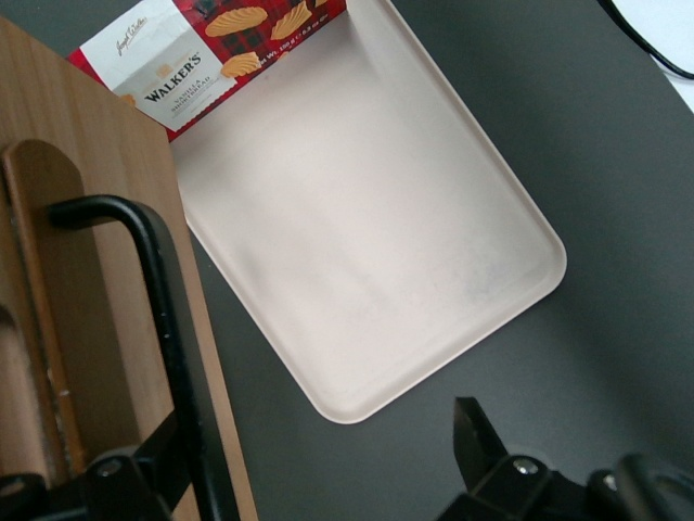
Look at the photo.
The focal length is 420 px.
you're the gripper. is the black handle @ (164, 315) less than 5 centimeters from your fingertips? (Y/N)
N
